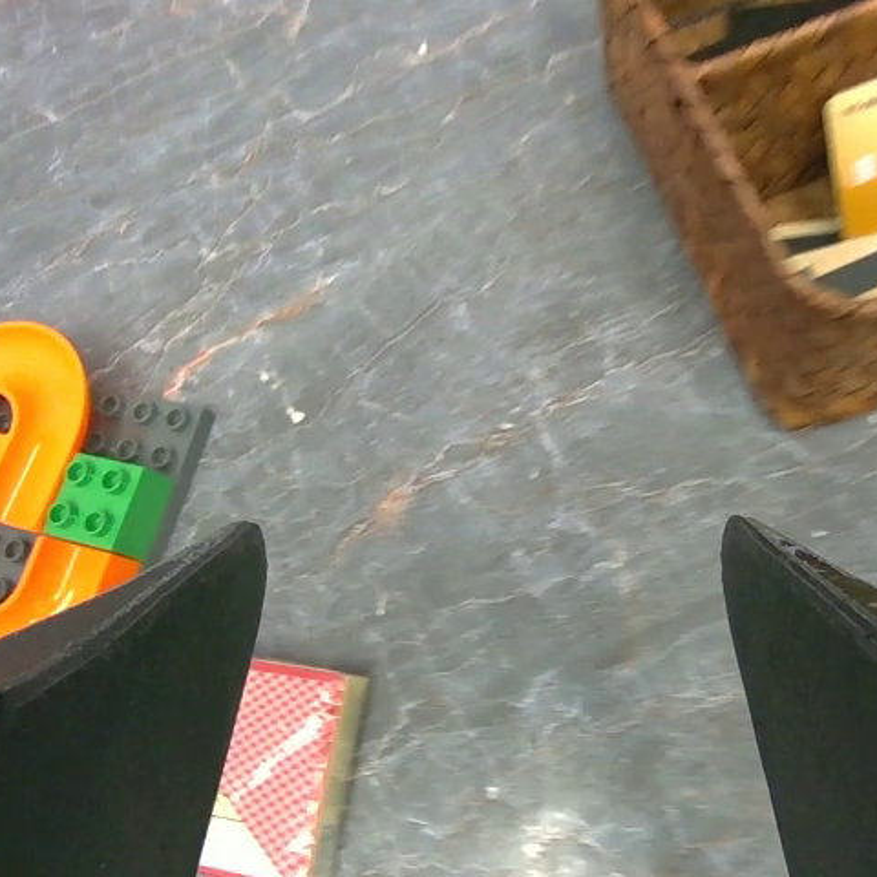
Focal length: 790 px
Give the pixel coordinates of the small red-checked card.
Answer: [285, 759]
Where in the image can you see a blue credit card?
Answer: I can't answer that: there isn't a blue credit card in the photo.
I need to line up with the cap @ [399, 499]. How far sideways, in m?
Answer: I can't spot any cap.
